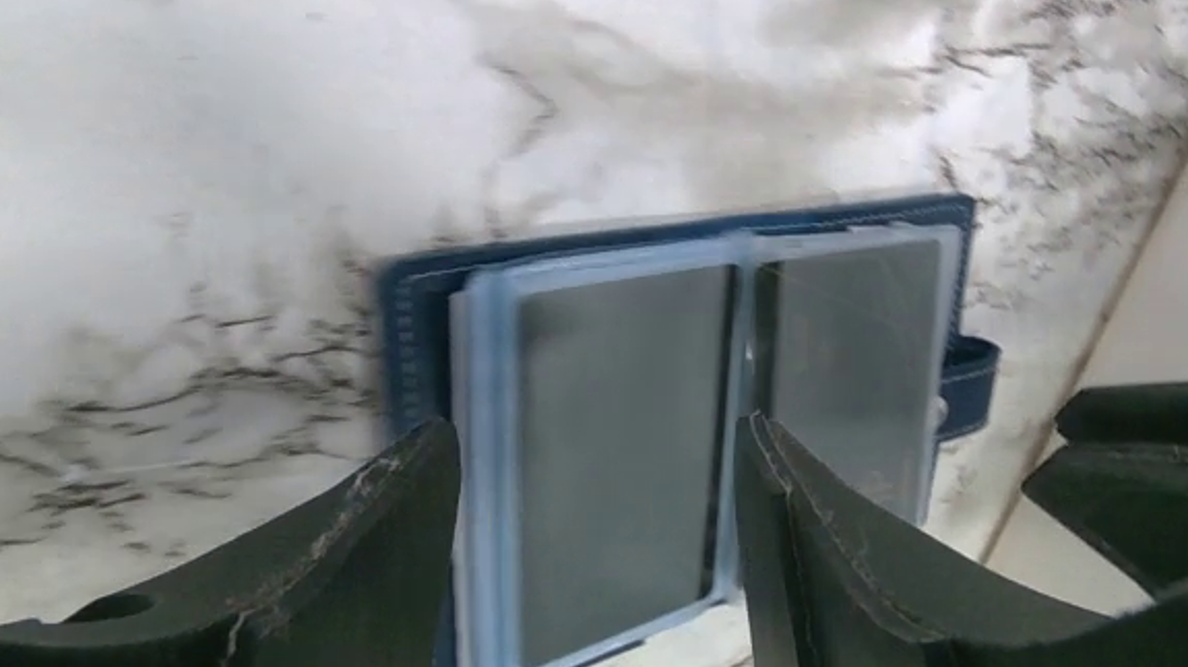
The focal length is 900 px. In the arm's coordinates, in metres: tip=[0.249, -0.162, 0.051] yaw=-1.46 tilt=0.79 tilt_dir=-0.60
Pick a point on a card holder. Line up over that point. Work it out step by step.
Card holder: at (457, 294)
Spot straight below the gripper: (525, 386)
Error right in the image: about -0.011 m
Error up in the image: about 0.019 m
Image right, in the arm's axes = (cos(yaw), sin(yaw)) = (cos(-1.46), sin(-1.46)) = (0.111, -0.994)
Image up, in the arm's axes = (-sin(yaw), cos(yaw)) = (0.994, 0.111)
Move = error right * image right + error up * image up = -0.011 * (0.111, -0.994) + 0.019 * (0.994, 0.111) = (0.018, 0.013) m
New position = tip + move = (0.249, -0.162) + (0.018, 0.013) = (0.267, -0.149) m
Distance to move = sqrt(0.018^2 + 0.013^2) = 0.022 m
Lined up already (within 0.02 m)? 0.022 >= 0.02, so no
